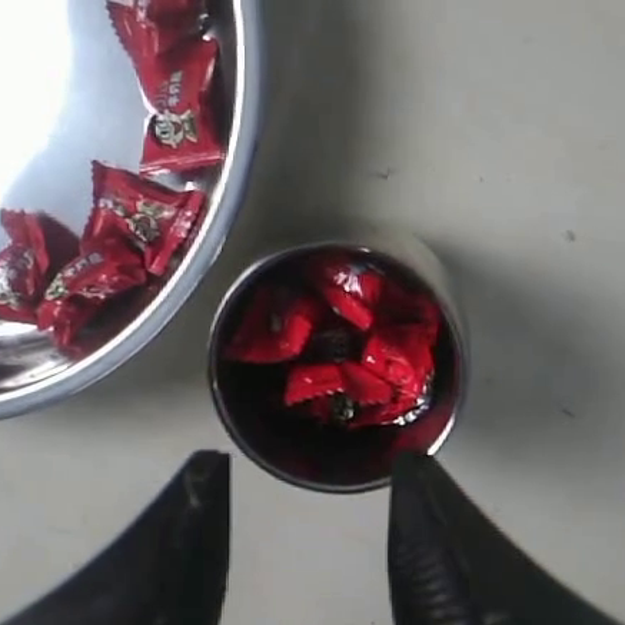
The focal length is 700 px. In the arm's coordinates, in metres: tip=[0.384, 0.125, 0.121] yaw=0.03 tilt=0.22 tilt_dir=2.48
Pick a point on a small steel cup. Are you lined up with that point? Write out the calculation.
Small steel cup: pixel (321, 458)
Going straight down, the gripper lands at: (358, 369)
Offset right in the picture ≈ -0.009 m
Offset up in the picture ≈ -0.023 m
Picture right, in the arm's axes = (cos(yaw), sin(yaw)) = (cos(0.03), sin(0.03)) = (1.000, 0.030)
Picture up, in the arm's axes = (-sin(yaw), cos(yaw)) = (-0.030, 1.000)
Move = offset right × picture right + offset up × picture up = -0.009 × (1.000, 0.030) + (-0.023) × (-0.030, 1.000) = (-0.008, -0.023) m
Goal = tip + move = (0.384, 0.125) + (-0.008, -0.023) = (0.376, 0.102) m
Distance to move = √((-0.008)² + (-0.023)²) = 0.024 m
Lined up (within 0.02 m)? 0.024 ≥ 0.02, so no
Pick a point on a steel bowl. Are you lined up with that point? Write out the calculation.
Steel bowl: pixel (22, 93)
Going straight down, the gripper lands at: (358, 369)
Offset right in the picture ≈ -0.128 m
Offset up in the picture ≈ 0.076 m
Picture right, in the arm's axes = (cos(yaw), sin(yaw)) = (cos(0.03), sin(0.03)) = (1.000, 0.030)
Picture up, in the arm's axes = (-sin(yaw), cos(yaw)) = (-0.030, 1.000)
Move = offset right × picture right + offset up × picture up = -0.128 × (1.000, 0.030) + 0.076 × (-0.030, 1.000) = (-0.130, 0.072) m
Goal = tip + move = (0.384, 0.125) + (-0.130, 0.072) = (0.254, 0.197) m
Distance to move = √((-0.130)² + 0.072²) = 0.149 m
Lined up (within 0.02 m)? 0.149 ≥ 0.02, so no
